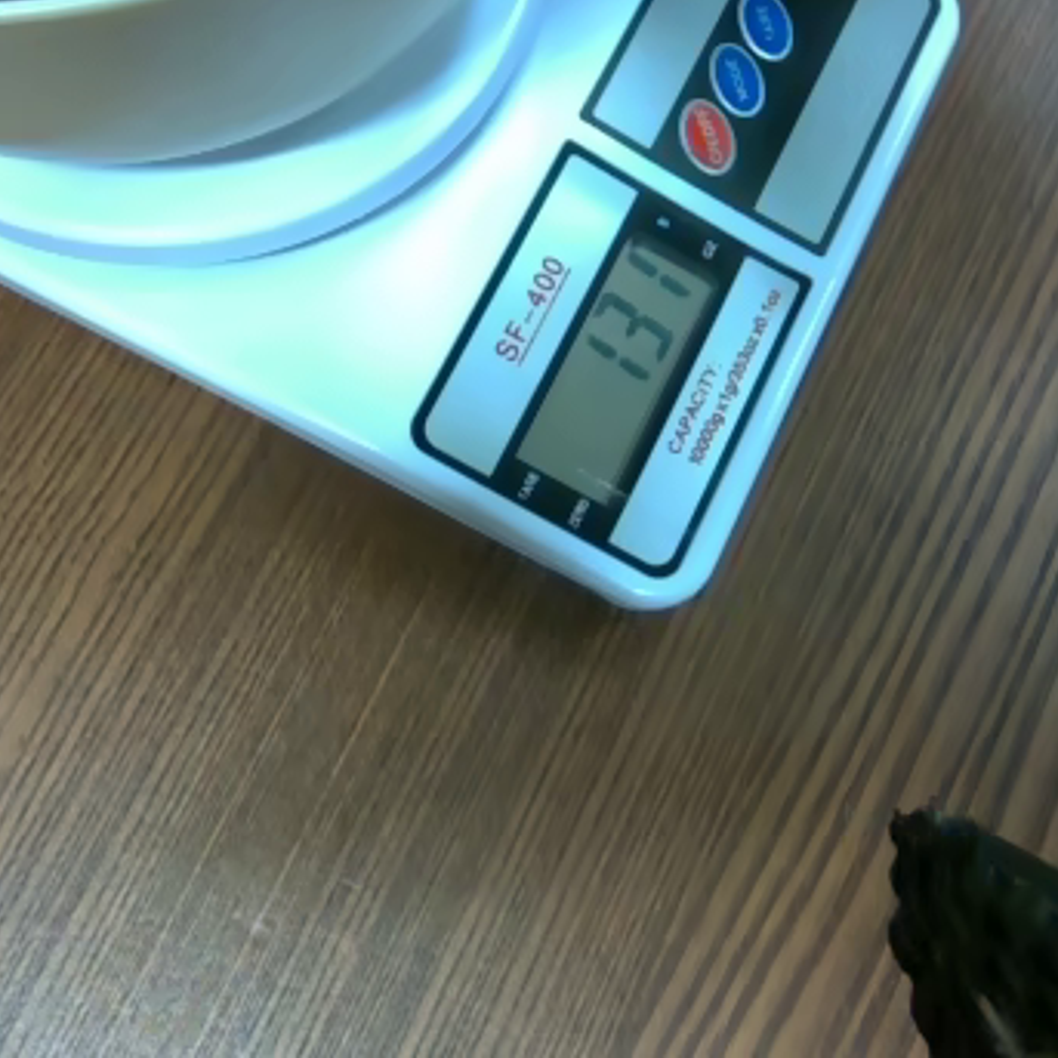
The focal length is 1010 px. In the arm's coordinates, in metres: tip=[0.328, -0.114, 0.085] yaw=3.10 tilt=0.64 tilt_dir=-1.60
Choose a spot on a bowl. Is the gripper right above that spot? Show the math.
Bowl: at (174, 87)
Going straight down, the gripper lands at: (446, 775)
Error right in the image ≈ -0.034 m
Error up in the image ≈ 0.090 m
Image right, in the arm's axes = (cos(yaw), sin(yaw)) = (cos(3.10), sin(3.10)) = (-0.999, 0.042)
Image up, in the arm's axes = (-sin(yaw), cos(yaw)) = (-0.042, -0.999)
Move = error right × image right + error up × image up = -0.034 × (-0.999, 0.042) + 0.090 × (-0.042, -0.999) = (0.030, -0.091) m
Target = tip + move = (0.328, -0.114) + (0.030, -0.091) = (0.358, -0.205) m
Distance to move = √(0.030² + (-0.091)²) = 0.096 m
Lined up (within 0.02 m)? 0.096 ≥ 0.02, so no
